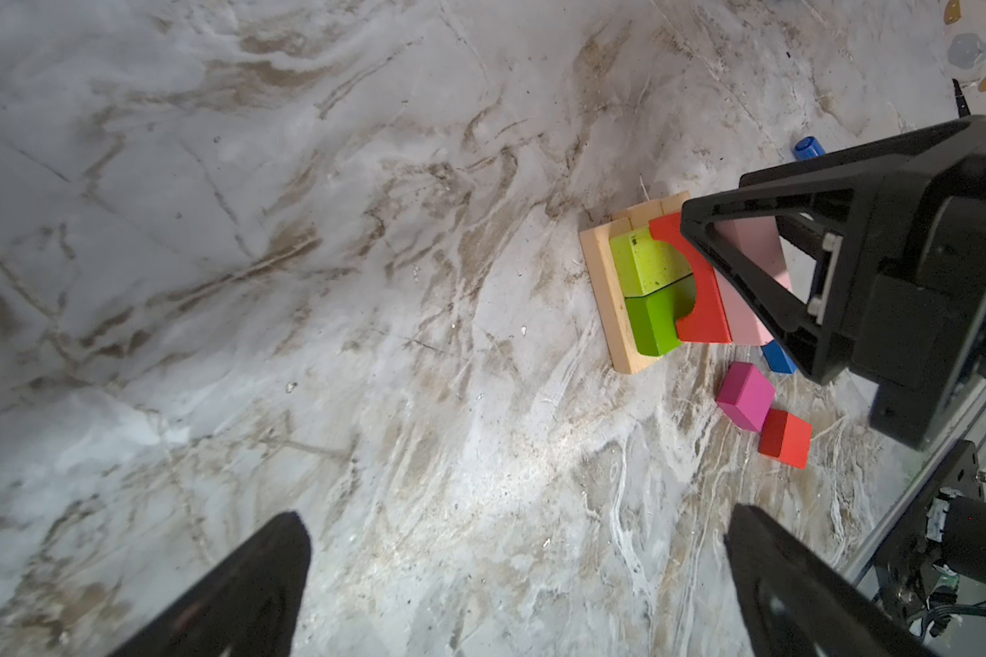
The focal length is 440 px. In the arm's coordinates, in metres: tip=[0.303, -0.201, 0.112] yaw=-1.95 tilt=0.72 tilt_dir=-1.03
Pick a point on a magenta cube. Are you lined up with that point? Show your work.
Magenta cube: pixel (748, 392)
Going straight down, the gripper lands at: (402, 437)
Offset right in the picture ≈ 0.210 m
Offset up in the picture ≈ 0.005 m
Picture right, in the arm's axes = (cos(yaw), sin(yaw)) = (cos(-1.95), sin(-1.95)) = (-0.370, -0.929)
Picture up, in the arm's axes = (-sin(yaw), cos(yaw)) = (0.929, -0.370)
Move = offset right × picture right + offset up × picture up = 0.210 × (-0.370, -0.929) + 0.005 × (0.929, -0.370) = (-0.073, -0.197) m
Target = tip + move = (0.303, -0.201) + (-0.073, -0.197) = (0.230, -0.398) m
Length of the move = √((-0.073)² + (-0.197)²) = 0.210 m
Lined up (within 0.02 m)? 0.210 ≥ 0.02, so no
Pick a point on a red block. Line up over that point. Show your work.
Red block: pixel (787, 433)
Going straight down, the gripper lands at: (402, 437)
Offset right in the picture ≈ 0.249 m
Offset up in the picture ≈ -0.022 m
Picture right, in the arm's axes = (cos(yaw), sin(yaw)) = (cos(-1.95), sin(-1.95)) = (-0.370, -0.929)
Picture up, in the arm's axes = (-sin(yaw), cos(yaw)) = (0.929, -0.370)
Move = offset right × picture right + offset up × picture up = 0.249 × (-0.370, -0.929) + (-0.022) × (0.929, -0.370) = (-0.113, -0.223) m
Target = tip + move = (0.303, -0.201) + (-0.113, -0.223) = (0.190, -0.424) m
Length of the move = √((-0.113)² + (-0.223)²) = 0.250 m
Lined up to begin with (within 0.02 m)? 0.250 ≥ 0.02, so no
